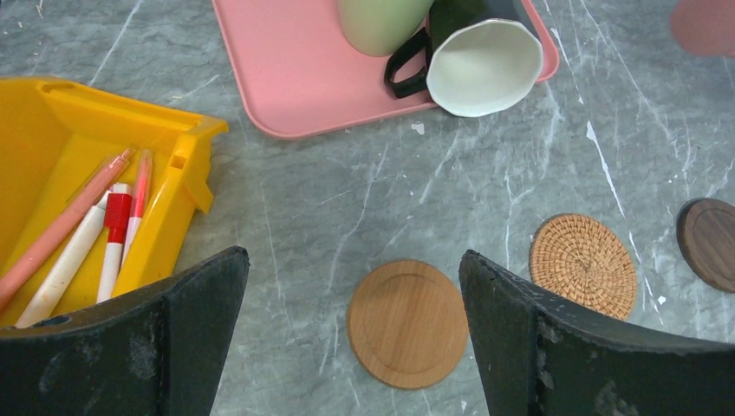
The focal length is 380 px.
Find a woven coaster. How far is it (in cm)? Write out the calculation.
Position in the image: (582, 269)
Edge pixels: (534, 238), (637, 284)
Size in the image = √((637 − 534)² + (284 − 238)²) = 113 px
Real size ≈ 9.9 cm
Distance = focal length × real size / size in the image = 380 × 9.9 / 113 = 33.3 cm
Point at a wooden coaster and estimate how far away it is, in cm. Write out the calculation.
Position in the image: (406, 318)
Edge pixels: (392, 263), (421, 387)
Size in the image = √((421 − 392)² + (387 − 263)²) = 127 px
Real size ≈ 8.8 cm
Distance = focal length × real size / size in the image = 380 × 8.8 / 127 = 26.3 cm
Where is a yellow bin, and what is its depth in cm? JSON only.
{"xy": [69, 125], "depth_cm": 26.0}
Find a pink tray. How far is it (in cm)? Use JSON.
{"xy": [309, 82], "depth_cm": 31.9}
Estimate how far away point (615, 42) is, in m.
0.410
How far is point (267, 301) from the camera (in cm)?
26.3
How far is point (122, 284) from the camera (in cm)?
17.7
